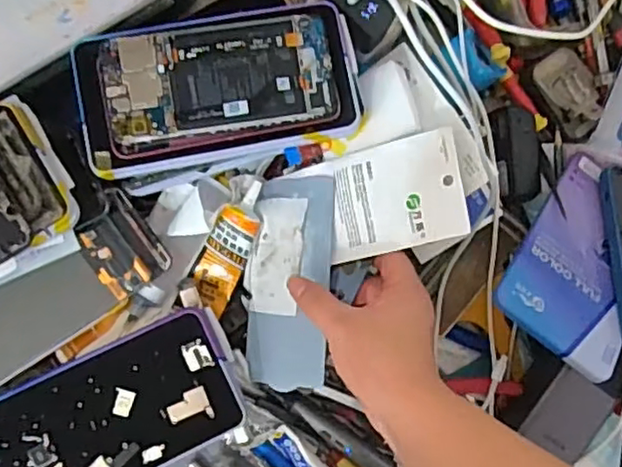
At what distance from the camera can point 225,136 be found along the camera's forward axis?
0.445 meters

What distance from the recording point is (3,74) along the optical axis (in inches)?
17.10

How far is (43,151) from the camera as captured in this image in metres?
0.434

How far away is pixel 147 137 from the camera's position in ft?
1.446

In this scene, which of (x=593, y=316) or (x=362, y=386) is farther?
(x=593, y=316)

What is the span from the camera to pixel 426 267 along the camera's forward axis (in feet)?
1.670

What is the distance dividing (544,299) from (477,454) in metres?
0.139

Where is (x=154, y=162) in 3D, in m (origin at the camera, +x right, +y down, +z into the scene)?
(-0.110, -0.050, 0.454)

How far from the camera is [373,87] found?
1.577 ft

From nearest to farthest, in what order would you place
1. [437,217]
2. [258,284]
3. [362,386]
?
[362,386] < [437,217] < [258,284]

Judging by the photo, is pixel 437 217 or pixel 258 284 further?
pixel 258 284

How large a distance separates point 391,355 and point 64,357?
0.832ft

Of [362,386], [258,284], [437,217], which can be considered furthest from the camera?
[258,284]

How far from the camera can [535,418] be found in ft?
1.548

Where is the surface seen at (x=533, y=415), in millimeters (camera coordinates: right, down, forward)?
(169, 137, 473)

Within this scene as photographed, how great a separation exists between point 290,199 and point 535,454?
254 millimetres

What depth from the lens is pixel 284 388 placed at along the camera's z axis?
47.9 centimetres

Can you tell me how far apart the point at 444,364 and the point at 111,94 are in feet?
1.079

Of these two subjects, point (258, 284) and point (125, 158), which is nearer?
point (125, 158)

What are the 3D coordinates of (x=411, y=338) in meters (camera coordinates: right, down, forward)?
(0.062, 0.065, 0.393)

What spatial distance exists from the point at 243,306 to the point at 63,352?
0.448ft

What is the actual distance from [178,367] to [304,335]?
96mm

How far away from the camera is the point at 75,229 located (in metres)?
0.439
